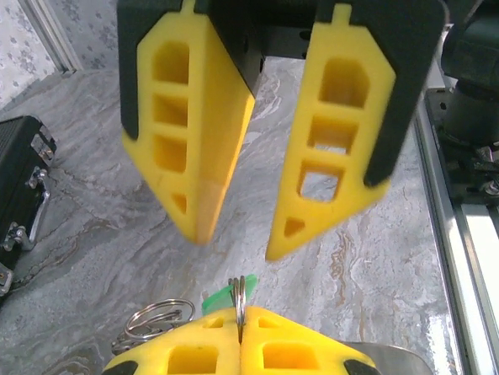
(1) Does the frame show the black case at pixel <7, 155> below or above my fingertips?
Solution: In the frame, the black case at pixel <7, 155> is above the fingertips.
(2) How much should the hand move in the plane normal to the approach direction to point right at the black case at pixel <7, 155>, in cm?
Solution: You'd move 27.3 centimetres left and 4.5 centimetres down.
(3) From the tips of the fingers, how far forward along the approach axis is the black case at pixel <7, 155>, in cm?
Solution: About 30.3 centimetres.
